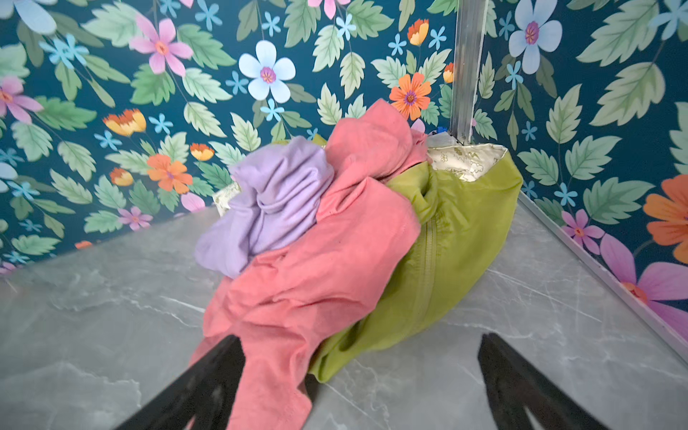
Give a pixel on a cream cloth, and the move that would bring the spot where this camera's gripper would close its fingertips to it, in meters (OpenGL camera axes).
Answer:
(468,164), offset (0.177, 0.116, -0.291)

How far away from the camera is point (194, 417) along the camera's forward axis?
0.245ft

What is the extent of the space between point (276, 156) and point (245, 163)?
28mm

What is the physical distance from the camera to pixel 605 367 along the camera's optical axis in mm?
209

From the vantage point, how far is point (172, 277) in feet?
1.264

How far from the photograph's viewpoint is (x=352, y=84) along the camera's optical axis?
0.442 meters

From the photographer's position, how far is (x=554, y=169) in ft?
1.135

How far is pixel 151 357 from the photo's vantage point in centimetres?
30.3

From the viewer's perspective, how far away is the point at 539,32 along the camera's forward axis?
1.023 feet

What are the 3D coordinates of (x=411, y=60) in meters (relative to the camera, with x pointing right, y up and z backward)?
(0.095, 0.251, -0.438)

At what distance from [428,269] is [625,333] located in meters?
0.181

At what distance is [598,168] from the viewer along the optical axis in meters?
0.285

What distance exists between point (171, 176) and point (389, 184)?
1.476ft

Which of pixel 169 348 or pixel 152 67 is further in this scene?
pixel 152 67

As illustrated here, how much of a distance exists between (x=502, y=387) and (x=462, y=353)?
189mm

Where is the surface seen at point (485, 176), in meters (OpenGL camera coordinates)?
(0.190, 0.043, -0.361)

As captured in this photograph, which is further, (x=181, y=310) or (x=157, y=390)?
(x=181, y=310)

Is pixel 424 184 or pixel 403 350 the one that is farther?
pixel 424 184

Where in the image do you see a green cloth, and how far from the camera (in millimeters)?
[458, 238], 296 millimeters
